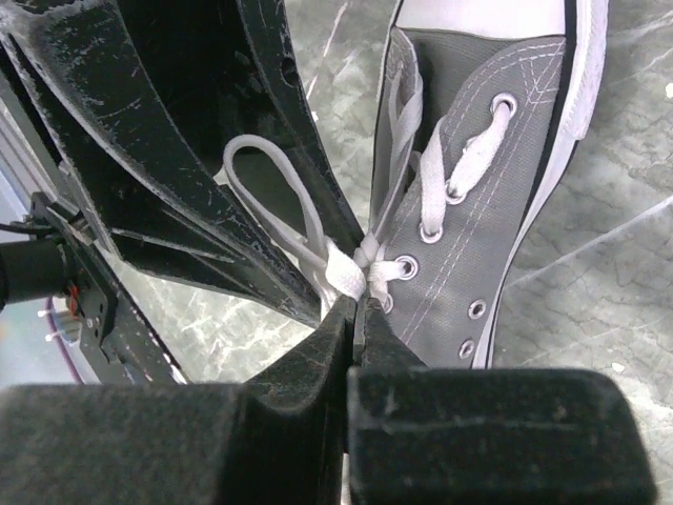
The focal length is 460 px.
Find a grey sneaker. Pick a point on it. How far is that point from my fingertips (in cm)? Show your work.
Where the fingertips would meet: at (360, 307), depth ≈ 14.9 cm
Grey sneaker: at (492, 65), depth ≈ 15.1 cm
Forward = object depth − fingertip depth = 15.1 − 14.9 = 0.2 cm
Right of the fingertips ≈ 4.4 cm
Down from the fingertips ≈ -8.0 cm
Straight-line distance = √(forward² + right² + down²) = √(0.2² + 4.4² + (-8.0)²) = 9.1 cm
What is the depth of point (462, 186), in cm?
15.9
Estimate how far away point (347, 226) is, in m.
0.17
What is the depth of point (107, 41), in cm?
10.2
